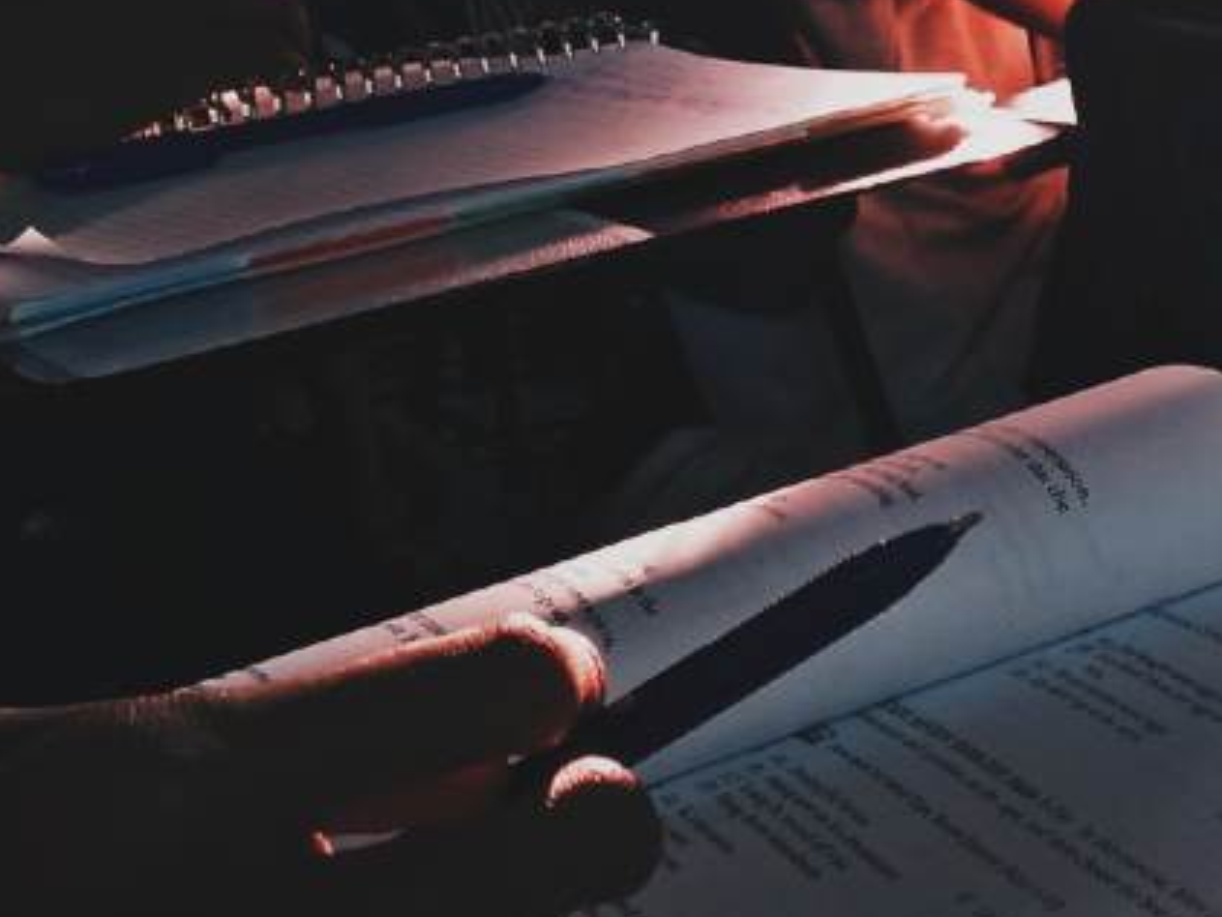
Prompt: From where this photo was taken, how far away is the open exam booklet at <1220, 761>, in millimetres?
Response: Its depth is about 607 millimetres.

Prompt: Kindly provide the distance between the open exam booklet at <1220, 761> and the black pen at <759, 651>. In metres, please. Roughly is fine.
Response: 0.09 metres or so.

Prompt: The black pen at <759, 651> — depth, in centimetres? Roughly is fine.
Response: 58 centimetres, roughly.

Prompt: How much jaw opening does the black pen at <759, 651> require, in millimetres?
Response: I'd estimate 11 millimetres.

